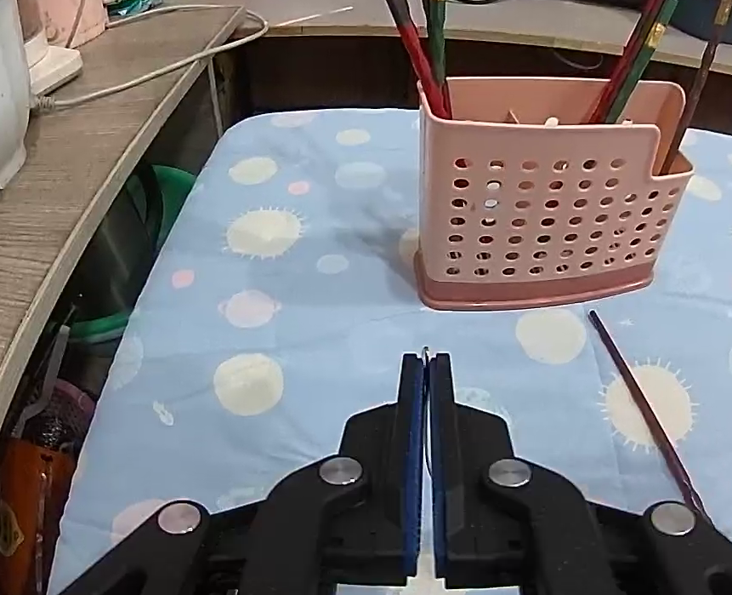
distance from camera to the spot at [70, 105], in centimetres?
about 46.0cm

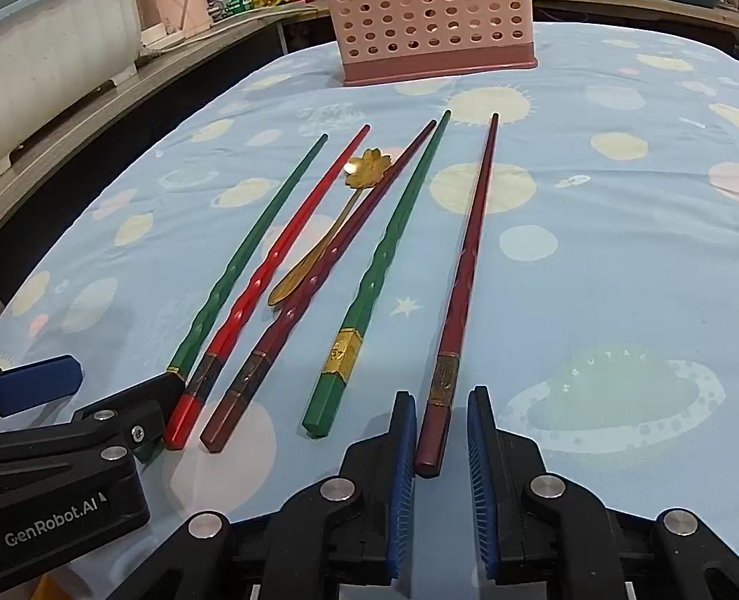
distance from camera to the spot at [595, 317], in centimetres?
about 13.8cm

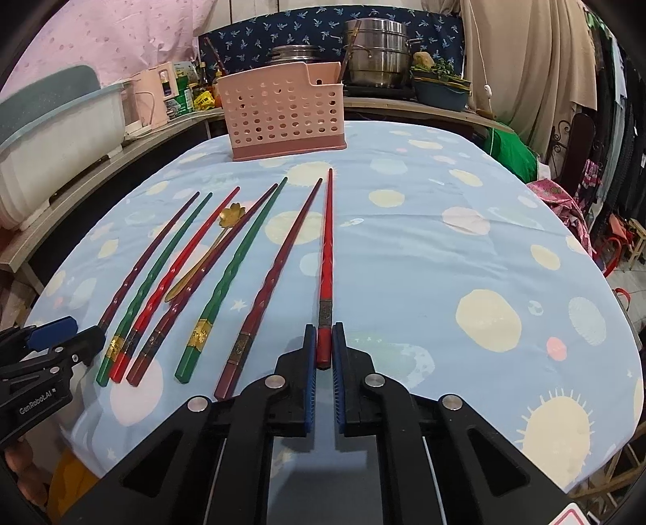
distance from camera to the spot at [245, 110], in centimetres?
about 30.4cm

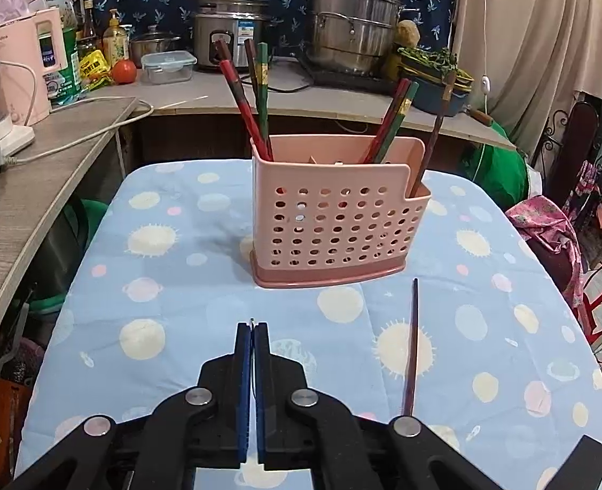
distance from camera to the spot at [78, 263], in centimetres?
about 56.9cm

